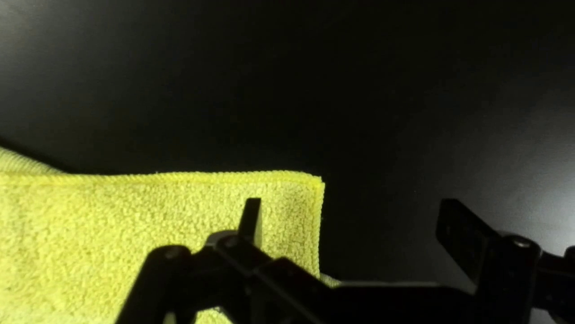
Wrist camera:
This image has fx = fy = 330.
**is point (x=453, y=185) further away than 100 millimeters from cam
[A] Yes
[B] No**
A

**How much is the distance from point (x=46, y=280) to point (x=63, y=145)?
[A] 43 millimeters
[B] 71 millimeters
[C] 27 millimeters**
B

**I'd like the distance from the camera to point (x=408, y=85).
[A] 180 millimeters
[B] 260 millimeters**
A

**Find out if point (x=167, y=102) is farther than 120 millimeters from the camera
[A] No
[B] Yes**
B

